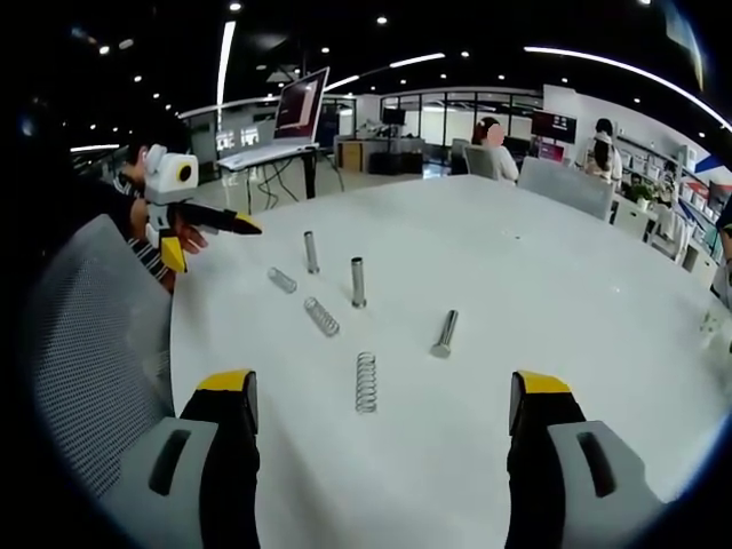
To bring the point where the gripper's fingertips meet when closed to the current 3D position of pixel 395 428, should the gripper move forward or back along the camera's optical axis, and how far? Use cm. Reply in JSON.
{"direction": "forward", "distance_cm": 2.5}

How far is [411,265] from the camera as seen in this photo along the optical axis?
13.63 inches

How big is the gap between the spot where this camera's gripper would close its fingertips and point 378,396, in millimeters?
63

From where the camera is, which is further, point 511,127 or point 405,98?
point 405,98

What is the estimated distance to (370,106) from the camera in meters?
4.872

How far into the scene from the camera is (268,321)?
9.75 inches

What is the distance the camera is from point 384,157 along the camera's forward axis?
4321 millimetres

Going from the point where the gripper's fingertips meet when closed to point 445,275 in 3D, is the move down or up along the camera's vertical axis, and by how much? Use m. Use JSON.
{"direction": "up", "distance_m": 0.056}

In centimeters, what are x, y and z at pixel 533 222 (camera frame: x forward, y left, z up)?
(53.3, -41.6, 12.8)

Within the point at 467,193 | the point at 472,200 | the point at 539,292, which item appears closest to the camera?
the point at 539,292

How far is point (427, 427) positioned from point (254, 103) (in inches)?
237.02

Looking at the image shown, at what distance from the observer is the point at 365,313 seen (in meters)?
0.261

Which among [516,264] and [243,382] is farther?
[516,264]

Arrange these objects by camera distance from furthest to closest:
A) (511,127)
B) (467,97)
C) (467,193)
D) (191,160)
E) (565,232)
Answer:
1. (467,97)
2. (511,127)
3. (467,193)
4. (565,232)
5. (191,160)

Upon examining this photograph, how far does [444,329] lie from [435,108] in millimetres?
5777

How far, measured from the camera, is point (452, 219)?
20.50 inches

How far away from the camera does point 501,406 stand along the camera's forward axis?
0.512 ft

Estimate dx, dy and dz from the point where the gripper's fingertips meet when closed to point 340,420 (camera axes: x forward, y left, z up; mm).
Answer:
(31, 30, -51)

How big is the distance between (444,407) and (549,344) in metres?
0.143

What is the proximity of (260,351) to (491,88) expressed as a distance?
5542 mm

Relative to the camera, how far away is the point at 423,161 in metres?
4.588

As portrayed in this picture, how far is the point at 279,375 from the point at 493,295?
0.261m

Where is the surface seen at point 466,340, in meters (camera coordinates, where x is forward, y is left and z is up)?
(0.223, -0.090, -0.069)

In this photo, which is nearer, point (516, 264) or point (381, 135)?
point (516, 264)

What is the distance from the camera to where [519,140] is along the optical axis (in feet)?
10.855

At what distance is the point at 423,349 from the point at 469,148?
1603 mm

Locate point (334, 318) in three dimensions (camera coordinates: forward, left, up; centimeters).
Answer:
(25.5, 4.4, -5.1)
